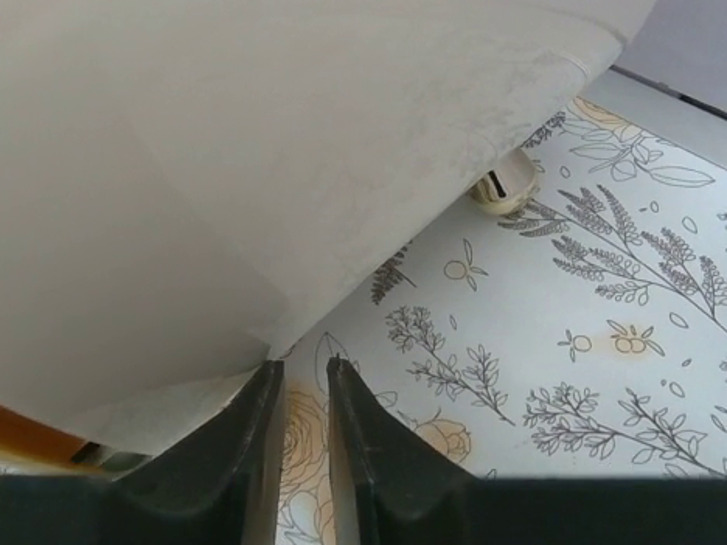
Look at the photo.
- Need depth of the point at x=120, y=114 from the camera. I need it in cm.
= 8.3
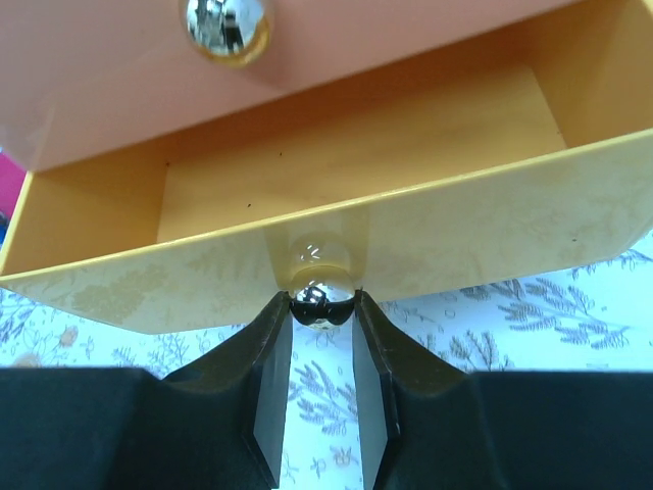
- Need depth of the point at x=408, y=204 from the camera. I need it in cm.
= 11.5
